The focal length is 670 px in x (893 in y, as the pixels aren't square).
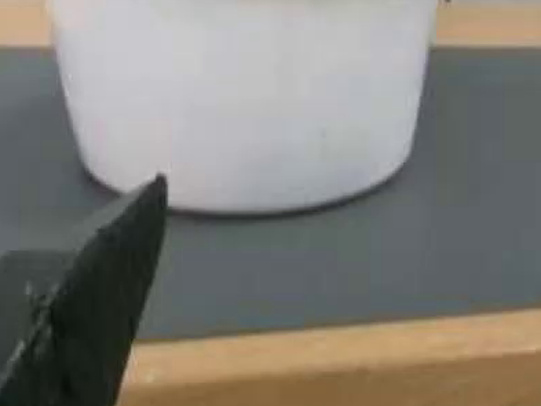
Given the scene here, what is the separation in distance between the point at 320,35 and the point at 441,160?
126 millimetres

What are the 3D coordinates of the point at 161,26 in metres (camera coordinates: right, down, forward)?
(-0.046, -0.057, 0.301)

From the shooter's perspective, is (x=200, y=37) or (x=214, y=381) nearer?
(x=214, y=381)

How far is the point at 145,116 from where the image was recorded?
0.322 meters

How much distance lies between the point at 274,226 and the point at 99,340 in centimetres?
22.7

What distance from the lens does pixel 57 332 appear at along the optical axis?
0.315ft

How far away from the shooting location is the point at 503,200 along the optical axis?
0.352m

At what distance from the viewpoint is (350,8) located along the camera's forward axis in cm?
30.6

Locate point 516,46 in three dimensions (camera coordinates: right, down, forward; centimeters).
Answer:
(24.3, -11.6, 63.2)

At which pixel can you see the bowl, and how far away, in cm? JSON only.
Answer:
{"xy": [240, 61], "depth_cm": 30.5}

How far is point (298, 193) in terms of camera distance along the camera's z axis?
0.337 m

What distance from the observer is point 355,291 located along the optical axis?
285 mm

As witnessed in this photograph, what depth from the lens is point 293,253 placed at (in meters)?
0.311

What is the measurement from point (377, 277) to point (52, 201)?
0.171 meters

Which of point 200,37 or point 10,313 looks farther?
point 200,37

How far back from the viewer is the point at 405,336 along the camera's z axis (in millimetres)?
261

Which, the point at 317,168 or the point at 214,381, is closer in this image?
the point at 214,381
